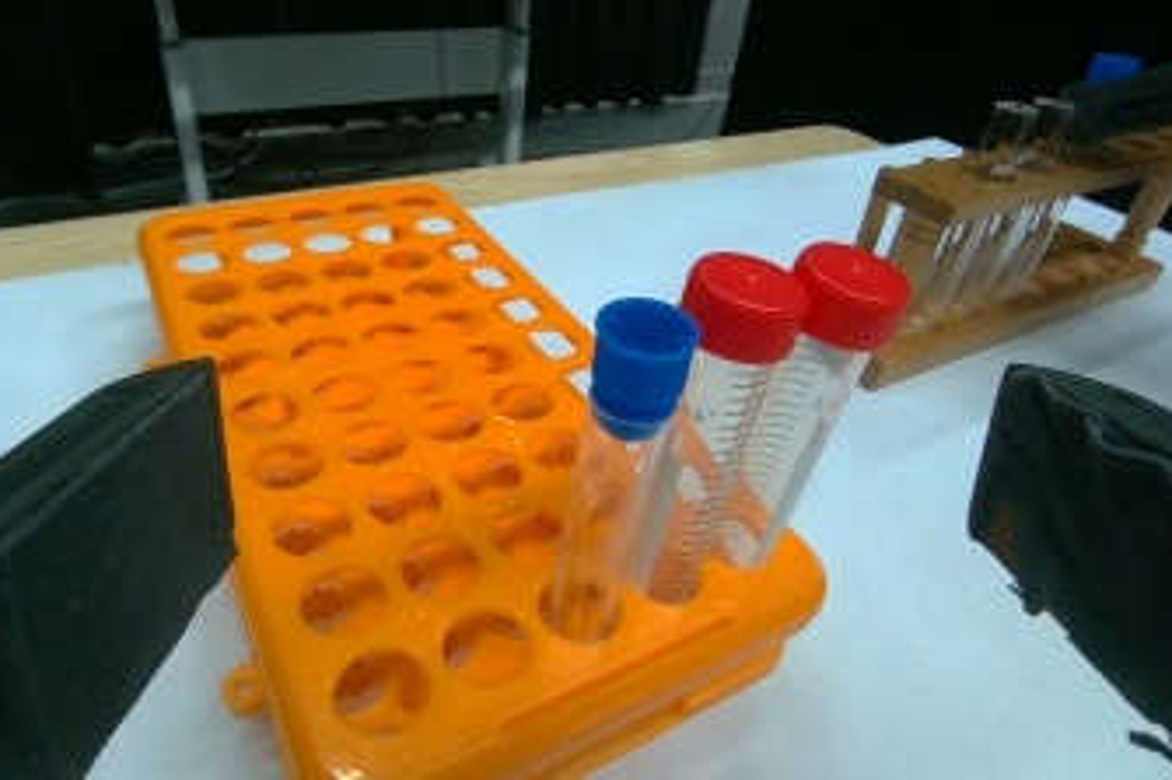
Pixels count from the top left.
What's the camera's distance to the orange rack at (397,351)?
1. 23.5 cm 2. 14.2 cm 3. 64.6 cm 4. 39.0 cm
1

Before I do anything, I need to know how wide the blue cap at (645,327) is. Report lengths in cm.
1.4 cm.

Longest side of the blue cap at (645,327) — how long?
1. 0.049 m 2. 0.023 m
2

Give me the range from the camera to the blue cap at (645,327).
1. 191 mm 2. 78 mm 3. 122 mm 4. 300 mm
3

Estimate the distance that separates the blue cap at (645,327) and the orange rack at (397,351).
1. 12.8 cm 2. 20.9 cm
1

